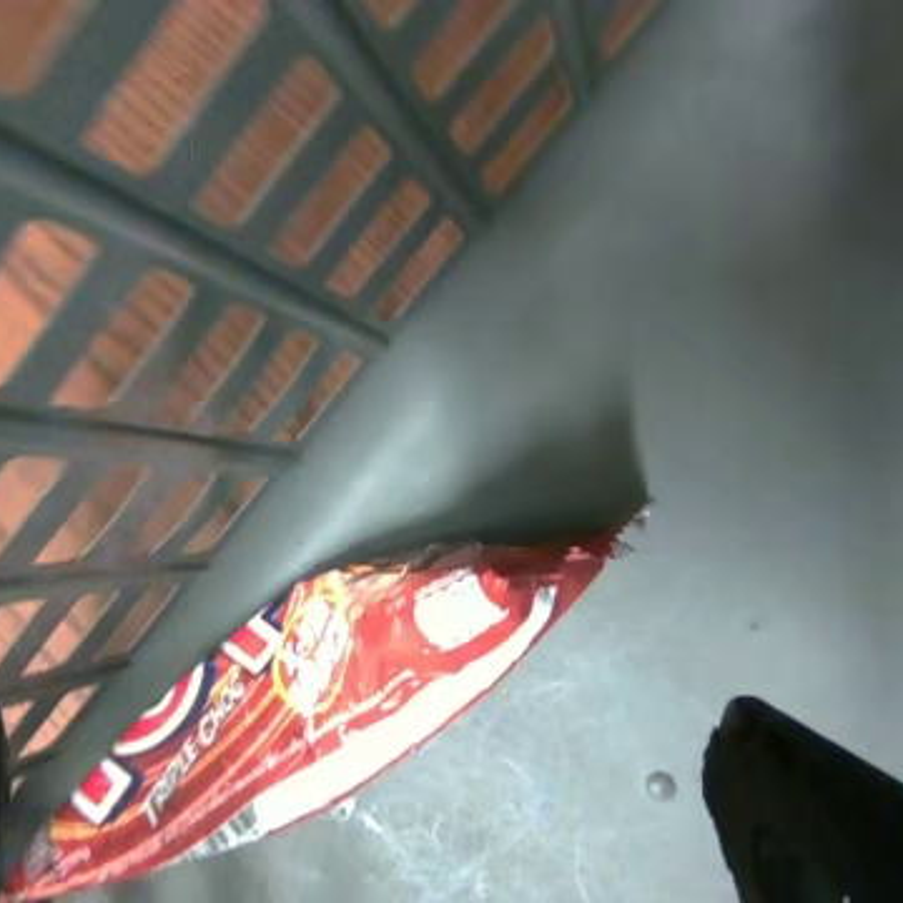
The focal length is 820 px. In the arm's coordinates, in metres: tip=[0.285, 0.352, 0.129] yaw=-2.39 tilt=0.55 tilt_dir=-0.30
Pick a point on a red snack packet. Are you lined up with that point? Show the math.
Red snack packet: at (357, 665)
Going straight down, the gripper lands at: (453, 629)
Gap right in the image ≈ -0.026 m
Gap up in the image ≈ -0.013 m
Image right, in the arm's axes = (cos(yaw), sin(yaw)) = (cos(-2.39), sin(-2.39)) = (-0.731, -0.683)
Image up, in the arm's axes = (-sin(yaw), cos(yaw)) = (0.683, -0.731)
Move = gap right * image right + gap up * image up = -0.026 * (-0.731, -0.683) + (-0.013) * (0.683, -0.731) = (0.010, 0.027) m
Target = tip + move = (0.285, 0.352) + (0.010, 0.027) = (0.295, 0.379) m
Distance to move = sqrt(0.010^2 + 0.027^2) = 0.029 m
Lined up (within 0.02 m)? 0.029 >= 0.02, so no
